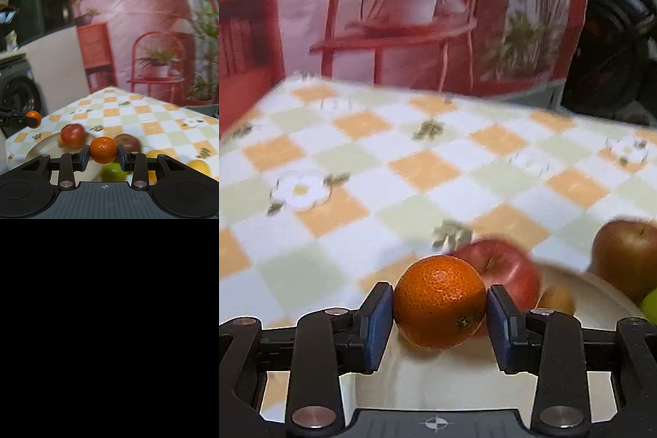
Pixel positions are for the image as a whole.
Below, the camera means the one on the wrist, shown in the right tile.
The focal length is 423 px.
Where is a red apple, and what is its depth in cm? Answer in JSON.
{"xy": [505, 270], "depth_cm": 24.7}
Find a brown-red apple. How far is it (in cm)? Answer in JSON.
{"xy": [632, 258], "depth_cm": 27.9}
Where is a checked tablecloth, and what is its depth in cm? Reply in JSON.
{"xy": [390, 163], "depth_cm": 42.6}
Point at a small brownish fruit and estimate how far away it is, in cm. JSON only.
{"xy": [556, 298], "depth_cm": 27.1}
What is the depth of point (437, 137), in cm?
47.8
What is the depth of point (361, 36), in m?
0.844
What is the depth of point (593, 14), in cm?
134.0
